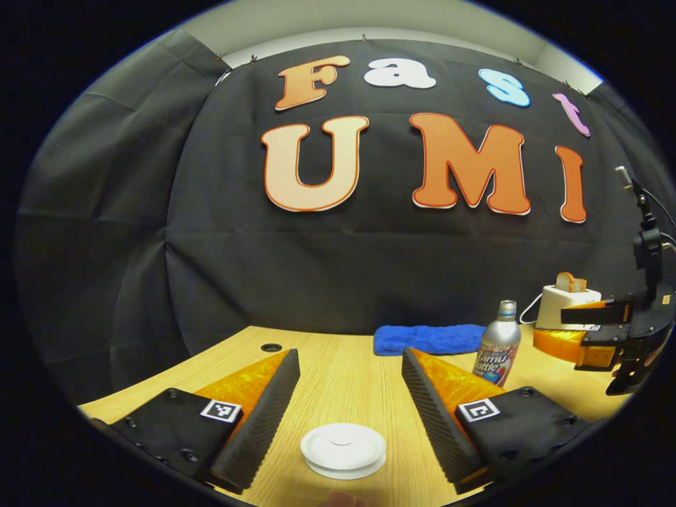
What's the z-distance of pixel (354, 341) from the camera (m)? Format: JSON
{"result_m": 0.582}
Who is nearer to the camera, pixel (512, 348) or pixel (226, 117)? Format: JSON
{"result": "pixel (512, 348)"}
what is distance of pixel (302, 93) to the camera
I need it in m. Format: JSON
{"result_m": 0.556}
Pixel (182, 296): more than 1 meter from the lens or not? Format: JSON
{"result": false}
how much further back is pixel (202, 254) compared to pixel (462, 118)
I need it in m. Format: JSON
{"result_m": 0.146}
